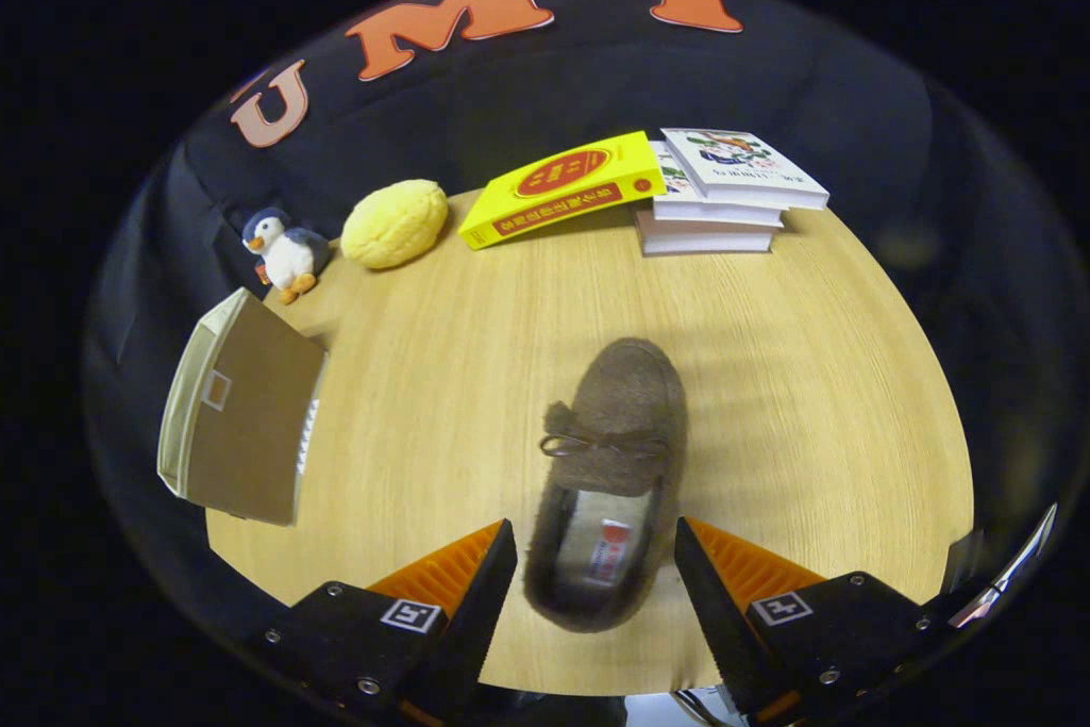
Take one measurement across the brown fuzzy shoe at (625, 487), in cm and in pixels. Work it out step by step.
Actual span ≈ 7.6 cm
Edges: (547, 478), (677, 493)
Apparent span = √((677 - 547)² + (493 - 478)²) = 131 px
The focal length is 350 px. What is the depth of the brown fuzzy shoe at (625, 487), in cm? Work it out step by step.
Distance = focal length · actual span / apparent span = 350 · 7.6 / 131 = 20.3 cm
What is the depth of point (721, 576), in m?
0.09
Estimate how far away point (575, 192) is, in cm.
32.9
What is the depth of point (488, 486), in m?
0.27
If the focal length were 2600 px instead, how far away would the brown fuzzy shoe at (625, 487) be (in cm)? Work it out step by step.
Distance = focal length · actual span / apparent span = 2600 · 7.6 / 131 = 150.8 cm
